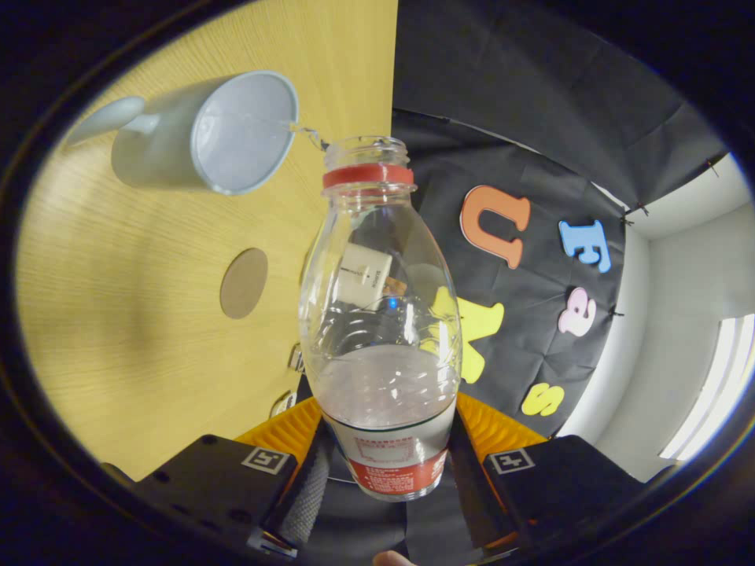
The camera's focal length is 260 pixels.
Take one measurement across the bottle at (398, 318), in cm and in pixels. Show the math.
Actual size ≈ 6.0 cm
Edges: (299, 320), (459, 317)
Size in the image = √((459 − 299)² + (320 − 317)²) = 160 px
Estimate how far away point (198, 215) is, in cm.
18.7
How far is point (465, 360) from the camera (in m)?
0.885
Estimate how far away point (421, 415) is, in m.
0.086
